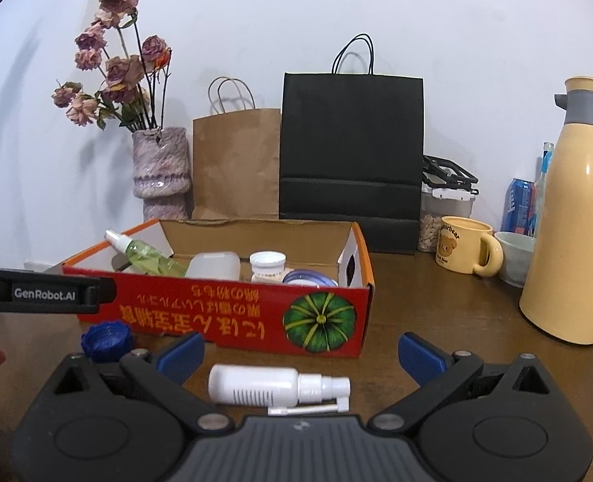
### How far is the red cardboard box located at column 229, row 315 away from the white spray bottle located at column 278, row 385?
3.3 inches

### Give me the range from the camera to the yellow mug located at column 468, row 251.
16.7 inches

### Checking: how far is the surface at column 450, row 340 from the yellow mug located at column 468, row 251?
8.6 inches

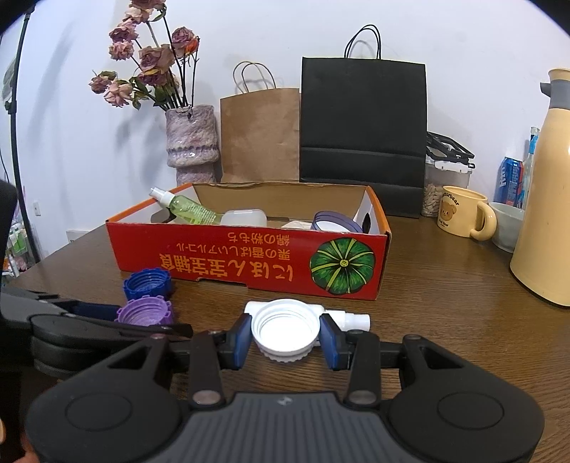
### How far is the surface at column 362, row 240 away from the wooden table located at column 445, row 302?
4.8 inches

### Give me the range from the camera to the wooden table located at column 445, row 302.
9.6 inches

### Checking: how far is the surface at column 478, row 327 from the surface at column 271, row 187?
15.0 inches

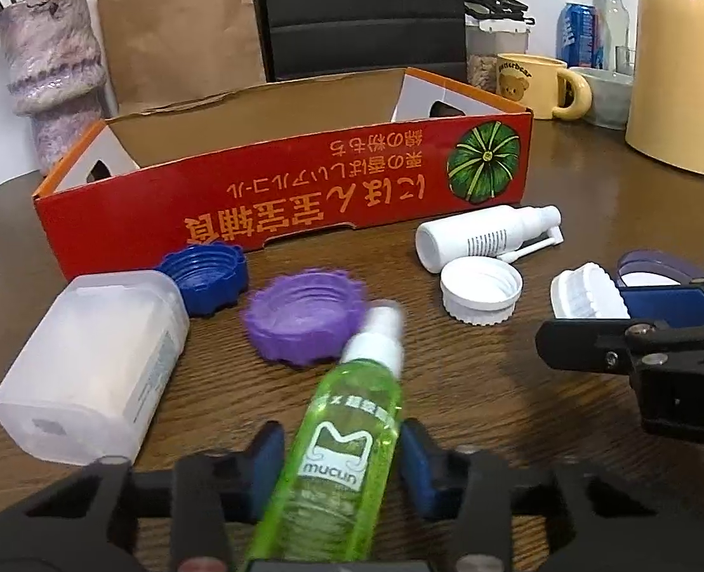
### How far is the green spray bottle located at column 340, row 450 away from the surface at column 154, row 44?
23.4 inches

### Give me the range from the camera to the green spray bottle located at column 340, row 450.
4.9 inches

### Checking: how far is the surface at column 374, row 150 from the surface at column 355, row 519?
8.8 inches

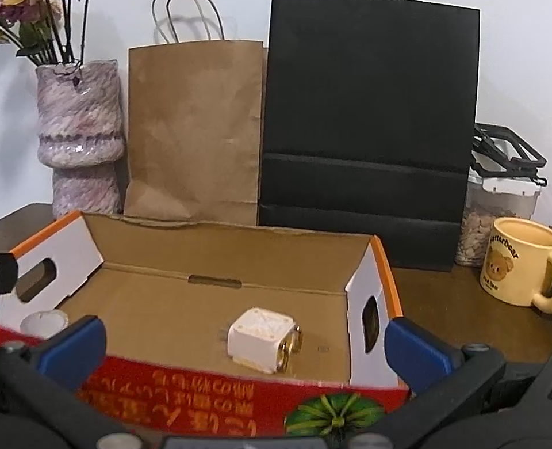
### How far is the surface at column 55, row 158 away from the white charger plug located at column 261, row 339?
16.2 inches

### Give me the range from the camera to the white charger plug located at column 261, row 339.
12.6 inches

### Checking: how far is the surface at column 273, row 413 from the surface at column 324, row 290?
9.1 inches

